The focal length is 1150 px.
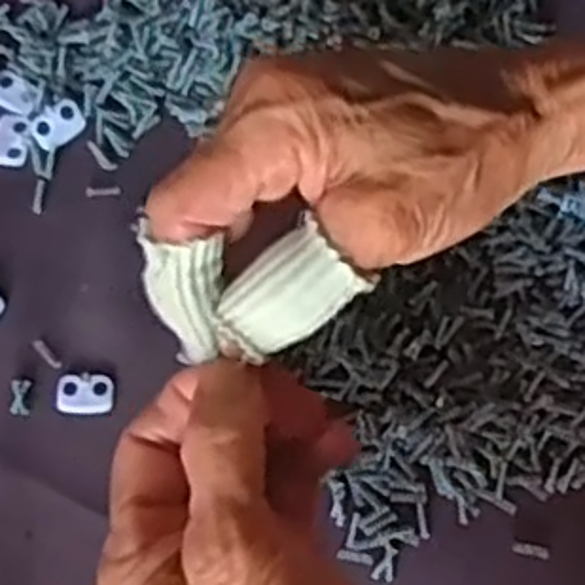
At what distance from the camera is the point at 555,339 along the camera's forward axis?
38.6 cm

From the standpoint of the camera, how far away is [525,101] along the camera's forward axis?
30.2 cm

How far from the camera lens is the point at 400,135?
0.286 meters

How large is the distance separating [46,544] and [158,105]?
0.157 m

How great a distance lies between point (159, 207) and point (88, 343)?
108 millimetres

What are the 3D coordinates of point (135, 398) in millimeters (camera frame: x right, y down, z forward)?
(-53, 36, 381)

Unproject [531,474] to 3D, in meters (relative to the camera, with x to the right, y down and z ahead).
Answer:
(0.077, 0.059, 0.374)

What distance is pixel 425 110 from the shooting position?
0.290 meters

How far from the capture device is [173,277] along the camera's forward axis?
0.973ft

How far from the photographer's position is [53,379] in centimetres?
38.1

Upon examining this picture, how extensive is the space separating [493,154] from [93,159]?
0.164 metres

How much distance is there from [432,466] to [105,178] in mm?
150

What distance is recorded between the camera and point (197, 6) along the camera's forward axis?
0.417 m

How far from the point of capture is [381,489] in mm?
372

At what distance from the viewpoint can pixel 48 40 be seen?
16.39 inches

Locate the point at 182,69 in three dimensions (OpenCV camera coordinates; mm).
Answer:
(-39, -79, 412)

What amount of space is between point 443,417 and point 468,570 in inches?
1.96
